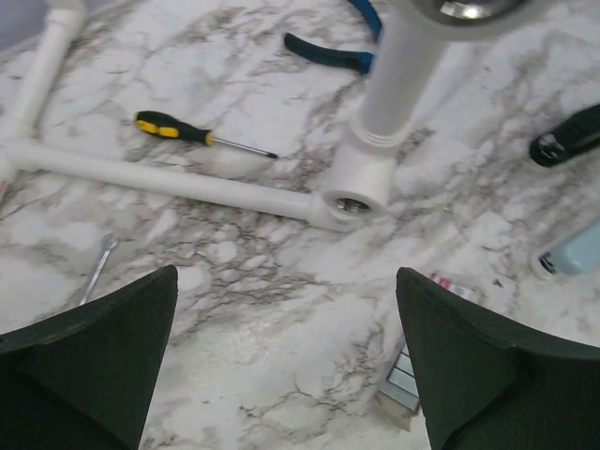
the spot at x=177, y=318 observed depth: 35.3 centimeters.
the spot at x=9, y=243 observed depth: 37.8 centimeters.
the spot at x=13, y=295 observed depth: 36.3 centimeters.
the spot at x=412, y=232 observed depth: 36.8 centimeters.
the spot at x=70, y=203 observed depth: 38.8 centimeters.
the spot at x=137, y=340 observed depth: 11.2 centimeters.
